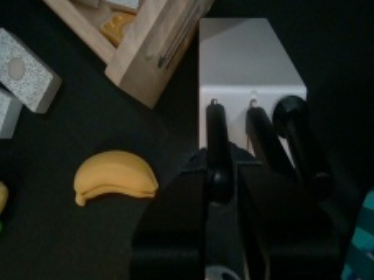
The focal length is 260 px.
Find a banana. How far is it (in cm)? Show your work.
Pixel: (121, 176)
Opposite edges: (75, 181), (152, 172)
Span in the image = √((152 − 75)² + (181 − 172)²) = 78 px
Physical span ≈ 7.8 cm
Distance = focal length × physical span ÷ span in the image = 260 × 7.8 ÷ 78 = 26.0 cm
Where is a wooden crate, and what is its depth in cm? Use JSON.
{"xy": [147, 32], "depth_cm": 17.0}
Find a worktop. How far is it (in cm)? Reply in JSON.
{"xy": [60, 148], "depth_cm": 29.1}
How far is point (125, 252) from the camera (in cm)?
28.3
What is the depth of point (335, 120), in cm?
28.3
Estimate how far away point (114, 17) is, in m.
0.285
